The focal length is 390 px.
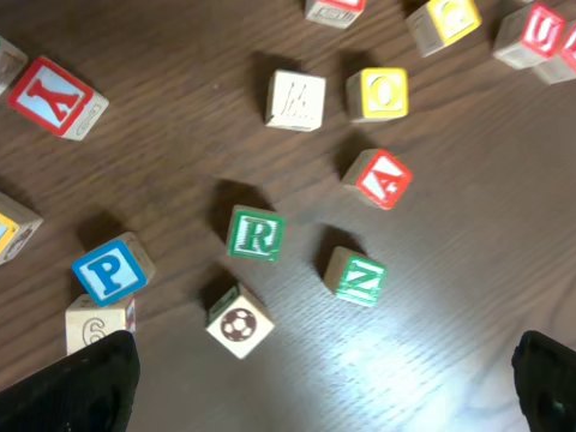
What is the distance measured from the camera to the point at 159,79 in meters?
0.24

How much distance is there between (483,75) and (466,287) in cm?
16.6

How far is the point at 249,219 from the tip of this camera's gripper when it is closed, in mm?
146

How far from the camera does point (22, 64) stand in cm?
22.7

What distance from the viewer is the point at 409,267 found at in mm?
292

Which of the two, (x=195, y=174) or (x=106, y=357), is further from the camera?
(x=195, y=174)

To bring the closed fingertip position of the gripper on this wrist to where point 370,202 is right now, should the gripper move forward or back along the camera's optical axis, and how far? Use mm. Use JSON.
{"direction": "forward", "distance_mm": 163}

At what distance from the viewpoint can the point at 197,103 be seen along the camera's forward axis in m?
0.25

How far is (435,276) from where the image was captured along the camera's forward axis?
297 mm

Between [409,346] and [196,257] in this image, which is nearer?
[196,257]

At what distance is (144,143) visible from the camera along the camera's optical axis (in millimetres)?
247

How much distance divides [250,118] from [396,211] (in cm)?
12.4

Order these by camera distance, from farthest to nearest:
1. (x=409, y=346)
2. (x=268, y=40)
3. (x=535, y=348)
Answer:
(x=409, y=346) → (x=268, y=40) → (x=535, y=348)

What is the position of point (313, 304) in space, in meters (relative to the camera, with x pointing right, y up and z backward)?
(0.019, -0.064, -0.281)

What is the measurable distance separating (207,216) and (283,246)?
55mm

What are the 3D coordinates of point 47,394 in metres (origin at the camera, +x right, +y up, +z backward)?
(-0.043, -0.032, -0.073)

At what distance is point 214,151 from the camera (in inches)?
10.01

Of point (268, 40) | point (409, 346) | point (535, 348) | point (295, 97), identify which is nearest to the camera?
point (535, 348)

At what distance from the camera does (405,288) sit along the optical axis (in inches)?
11.53

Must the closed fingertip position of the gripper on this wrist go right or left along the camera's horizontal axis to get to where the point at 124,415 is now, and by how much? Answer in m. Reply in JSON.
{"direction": "left", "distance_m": 0.047}

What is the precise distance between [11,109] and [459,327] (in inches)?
13.35

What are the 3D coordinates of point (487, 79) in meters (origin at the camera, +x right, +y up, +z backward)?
(0.152, 0.104, -0.283)

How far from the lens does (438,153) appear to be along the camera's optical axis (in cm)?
28.4

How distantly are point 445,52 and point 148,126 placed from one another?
212 millimetres

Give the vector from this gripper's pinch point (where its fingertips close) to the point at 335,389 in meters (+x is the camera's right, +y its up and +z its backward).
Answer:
(0.029, -0.098, -0.198)

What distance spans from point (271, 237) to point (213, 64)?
114mm
